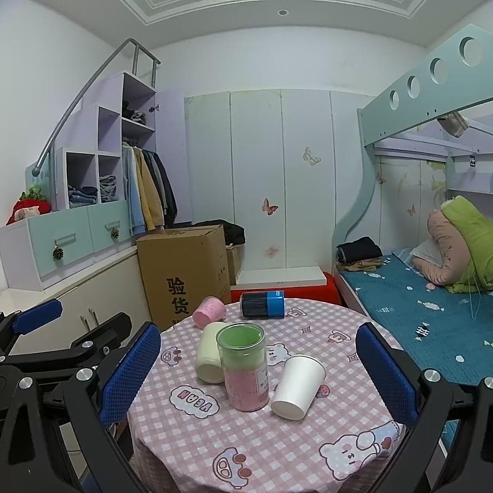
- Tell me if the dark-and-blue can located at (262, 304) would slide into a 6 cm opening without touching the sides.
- No
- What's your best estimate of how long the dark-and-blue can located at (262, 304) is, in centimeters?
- 11.3 cm
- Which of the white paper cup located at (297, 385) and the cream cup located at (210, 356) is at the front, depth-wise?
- The white paper cup
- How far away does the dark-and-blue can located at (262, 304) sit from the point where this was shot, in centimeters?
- 60.1 cm
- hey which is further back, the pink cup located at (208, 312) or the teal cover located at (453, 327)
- The teal cover
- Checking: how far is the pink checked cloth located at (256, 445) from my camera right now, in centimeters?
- 26.3 cm
